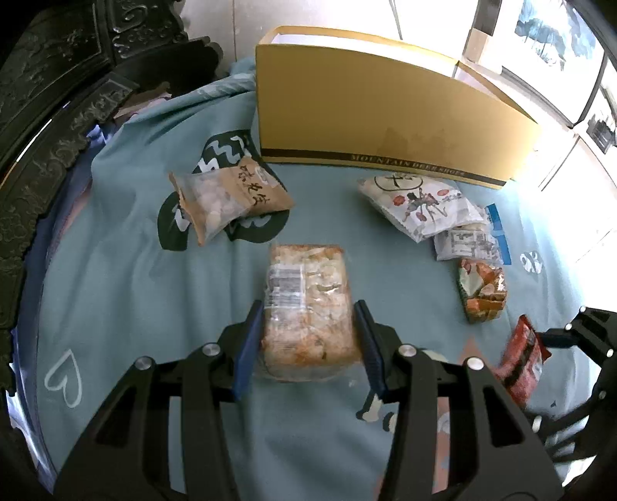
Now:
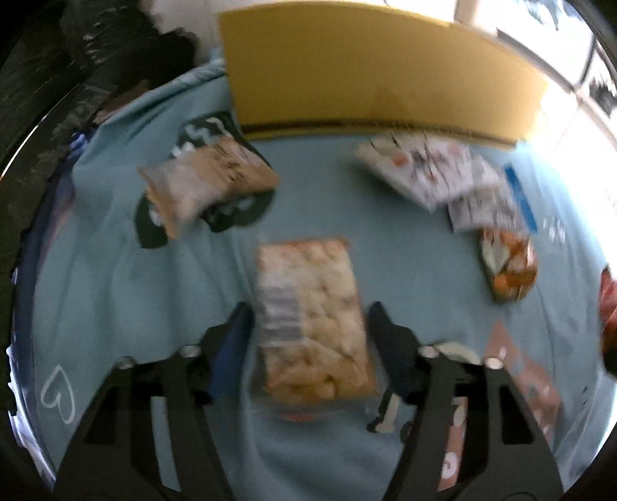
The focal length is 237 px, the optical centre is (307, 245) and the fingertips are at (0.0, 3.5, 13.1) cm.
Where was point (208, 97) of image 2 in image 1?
[230, 113]
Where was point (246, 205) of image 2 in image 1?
[264, 222]
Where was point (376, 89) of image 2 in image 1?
[385, 129]
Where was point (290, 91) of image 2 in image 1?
[310, 124]
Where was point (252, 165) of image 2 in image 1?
[271, 188]
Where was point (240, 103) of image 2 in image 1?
[264, 127]
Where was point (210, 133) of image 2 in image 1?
[233, 150]
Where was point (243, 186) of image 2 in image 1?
[264, 207]
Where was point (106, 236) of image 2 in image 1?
[127, 233]
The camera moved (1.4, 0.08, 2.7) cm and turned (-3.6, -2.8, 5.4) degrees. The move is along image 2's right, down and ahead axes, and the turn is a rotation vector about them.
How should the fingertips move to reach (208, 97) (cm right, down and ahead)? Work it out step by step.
Same point in image 1: (230, 113)
Lens distortion: too large to triangulate
Depth ≈ 20.3 cm
Right of the camera ≈ -10.7 cm
Down from the camera ≈ -16.0 cm
From the fingertips = (right, down, depth) - fingertips = (-10.7, -16.0, 20.3) - (0.0, 3.5, 13.1) = (-10.7, -19.5, 7.2) cm
Between the fingers? no
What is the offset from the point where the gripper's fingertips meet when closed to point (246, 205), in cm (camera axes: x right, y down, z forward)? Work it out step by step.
Same point in image 1: (264, 222)
Lens distortion: small
Corrected for the turn = (264, 222) rotated by (3.6, 2.8, -5.4) degrees = (273, 211)
Parallax in x = 273 - 246 = 27 px
Pixels from centre = 273 - 307 = -34 px
Depth = (focal length * move right - pixels from centre * move ahead) / parallax = (237 * 1.4 - (-34) * 2.7) / 27 = (331.8 - (-91.8)) / 27 = 423.6 / 27 = 15.7 cm
Right of the camera = (x - centre x) * depth / focal length = (246 - 307) * 15.7 / 237 = -4.0 cm
Down from the camera = (y - centre y) * depth / focal length = (205 - 245) * 15.7 / 237 = -2.6 cm
From the fingertips = (right, down, depth) - fingertips = (-4.0, -2.6, 15.7) - (0.0, 3.5, 13.1) = (-4.0, -6.1, 2.6) cm
Between the fingers? no
